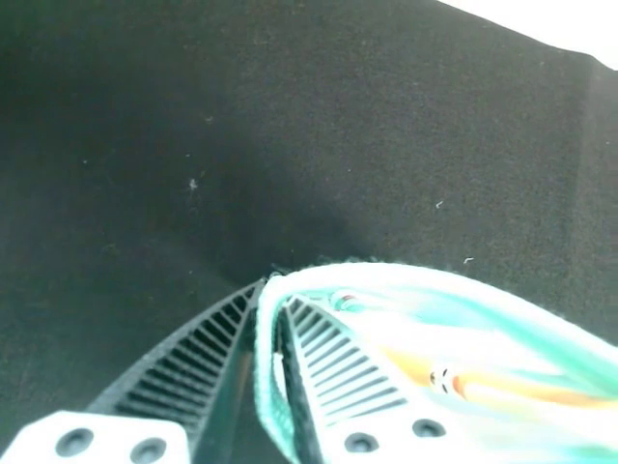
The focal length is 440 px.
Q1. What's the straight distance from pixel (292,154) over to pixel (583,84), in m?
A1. roughly 0.191 m

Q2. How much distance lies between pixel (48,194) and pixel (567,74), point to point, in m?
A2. Estimated: 0.312 m.

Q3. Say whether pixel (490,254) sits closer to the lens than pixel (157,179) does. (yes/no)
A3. No.

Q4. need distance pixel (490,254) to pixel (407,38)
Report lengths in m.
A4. They're about 0.141 m apart.

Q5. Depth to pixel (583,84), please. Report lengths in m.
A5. About 0.277 m from the camera.

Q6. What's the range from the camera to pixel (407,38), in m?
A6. Pixel (407,38) sits about 0.258 m away.

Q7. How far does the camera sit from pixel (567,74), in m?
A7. Approximately 0.276 m.

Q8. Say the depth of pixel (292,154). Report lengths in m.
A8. It's 0.251 m away.

